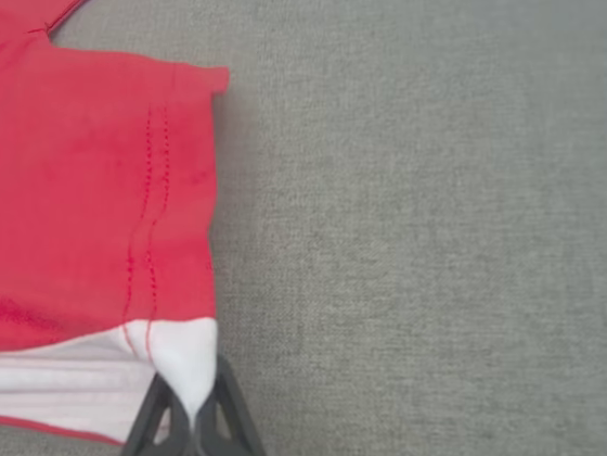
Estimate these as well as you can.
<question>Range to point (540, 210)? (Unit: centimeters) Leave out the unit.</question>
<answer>18.7</answer>
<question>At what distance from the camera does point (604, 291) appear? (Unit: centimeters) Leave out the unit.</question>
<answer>17.0</answer>
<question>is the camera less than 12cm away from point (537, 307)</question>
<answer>No</answer>
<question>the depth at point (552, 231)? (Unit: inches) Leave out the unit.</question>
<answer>7.2</answer>
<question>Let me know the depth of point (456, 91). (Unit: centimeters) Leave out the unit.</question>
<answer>21.9</answer>
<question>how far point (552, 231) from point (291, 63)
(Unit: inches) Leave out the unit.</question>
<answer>4.6</answer>
